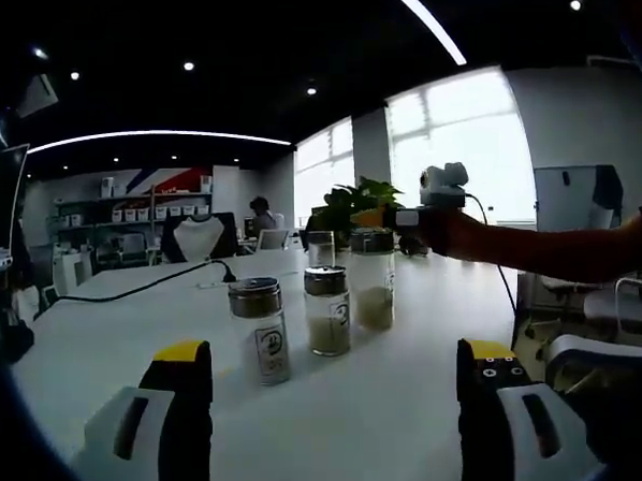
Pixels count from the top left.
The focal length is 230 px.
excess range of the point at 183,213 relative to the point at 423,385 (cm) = 402
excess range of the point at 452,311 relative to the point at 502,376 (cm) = 22
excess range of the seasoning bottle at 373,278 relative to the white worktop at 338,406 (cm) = 12
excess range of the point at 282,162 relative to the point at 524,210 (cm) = 330
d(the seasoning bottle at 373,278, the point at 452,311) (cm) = 15
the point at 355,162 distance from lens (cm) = 310
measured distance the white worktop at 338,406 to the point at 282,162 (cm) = 506
